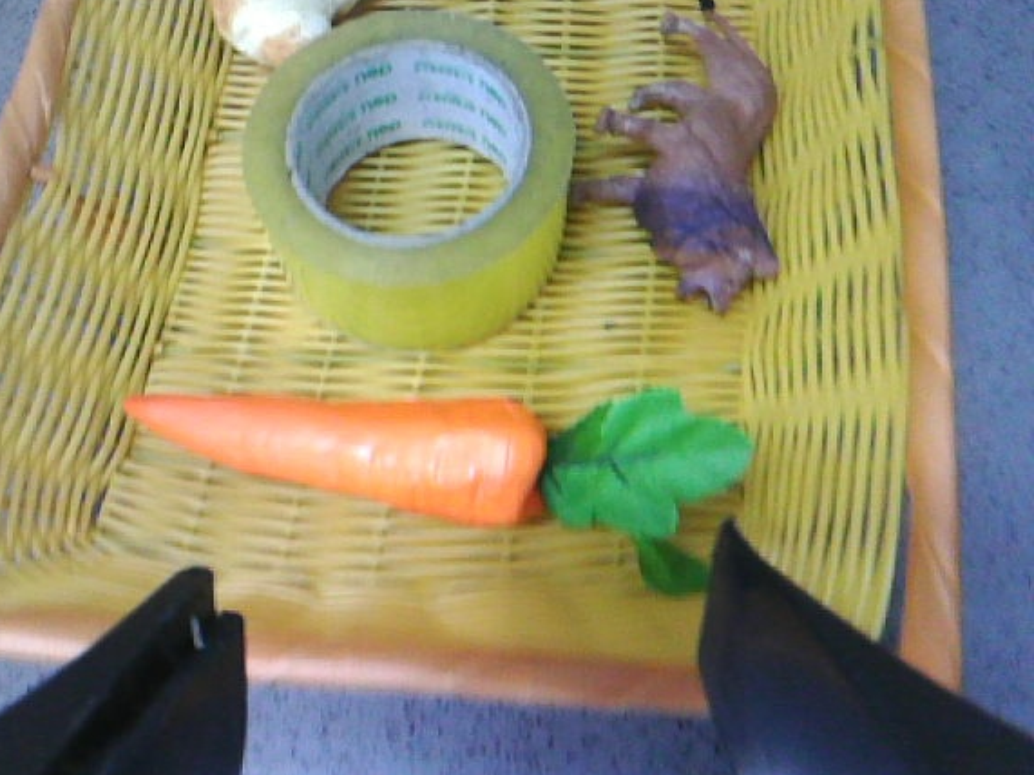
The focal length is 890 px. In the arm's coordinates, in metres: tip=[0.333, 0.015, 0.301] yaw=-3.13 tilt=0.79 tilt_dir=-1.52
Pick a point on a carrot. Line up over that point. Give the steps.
Carrot: at (460, 460)
Spot straight below the gripper: (491, 703)
Gap right in the image ≈ -0.006 m
Gap up in the image ≈ 0.068 m
Image right, in the arm's axes = (cos(yaw), sin(yaw)) = (cos(-3.13), sin(-3.13)) = (-1.000, -0.012)
Image up, in the arm's axes = (-sin(yaw), cos(yaw)) = (0.012, -1.000)
Move = gap right × image right + gap up × image up = -0.006 × (-1.000, -0.012) + 0.068 × (0.012, -1.000) = (0.007, -0.068) m
New position = tip + move = (0.333, 0.015) + (0.007, -0.068) = (0.340, -0.053) m
Distance to move = √(0.007² + (-0.068)²) = 0.068 m
Lined up before moving (within 0.02 m)? 0.068 ≥ 0.02, so no
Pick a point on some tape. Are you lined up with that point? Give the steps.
Tape: at (392, 76)
Spot straight below the gripper: (491, 703)
Gap right in the image ≈ -0.029 m
Gap up in the image ≈ 0.215 m
Image right, in the arm's axes = (cos(yaw), sin(yaw)) = (cos(-3.13), sin(-3.13)) = (-1.000, -0.012)
Image up, in the arm's axes = (-sin(yaw), cos(yaw)) = (0.012, -1.000)
Move = gap right × image right + gap up × image up = -0.029 × (-1.000, -0.012) + 0.215 × (0.012, -1.000) = (0.032, -0.215) m
New position = tip + move = (0.333, 0.015) + (0.032, -0.215) = (0.365, -0.200) m
Distance to move = √(0.032² + (-0.215)²) = 0.217 m
Lined up (within 0.02 m)? 0.217 ≥ 0.02, so no
